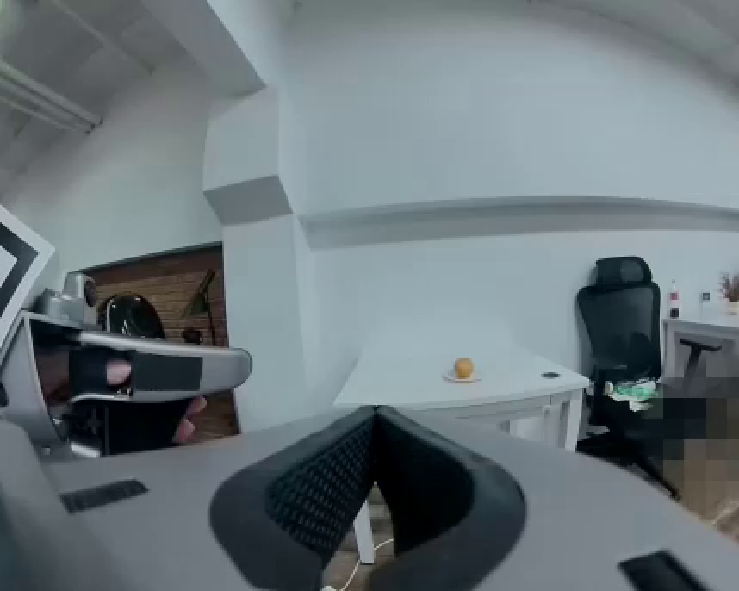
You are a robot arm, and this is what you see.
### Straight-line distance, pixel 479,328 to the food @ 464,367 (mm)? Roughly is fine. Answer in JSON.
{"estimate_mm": 484}

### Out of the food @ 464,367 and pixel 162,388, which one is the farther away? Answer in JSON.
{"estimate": "food @ 464,367"}

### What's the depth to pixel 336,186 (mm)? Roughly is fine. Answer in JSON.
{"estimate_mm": 1155}

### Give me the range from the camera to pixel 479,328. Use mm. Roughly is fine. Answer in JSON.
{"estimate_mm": 1244}

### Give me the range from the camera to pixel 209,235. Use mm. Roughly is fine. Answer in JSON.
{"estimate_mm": 1264}

